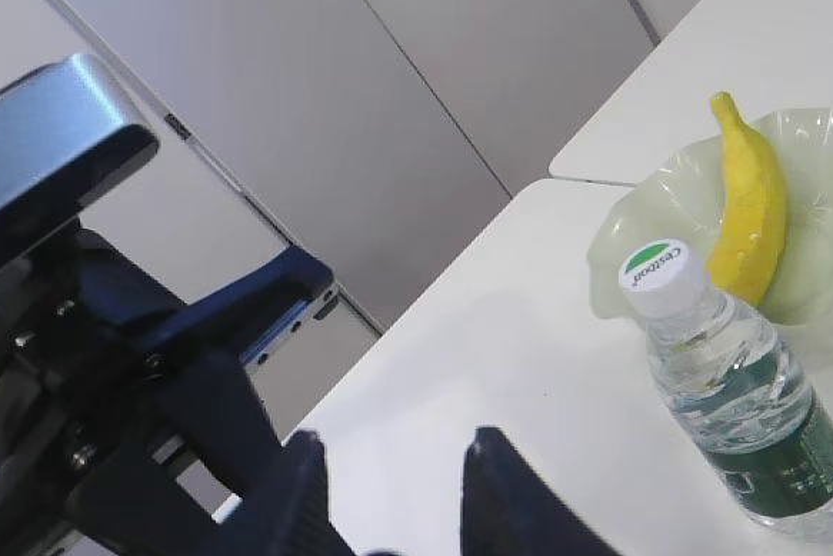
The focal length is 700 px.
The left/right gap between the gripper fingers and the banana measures 245 mm right.
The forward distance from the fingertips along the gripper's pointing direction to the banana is 337 mm.
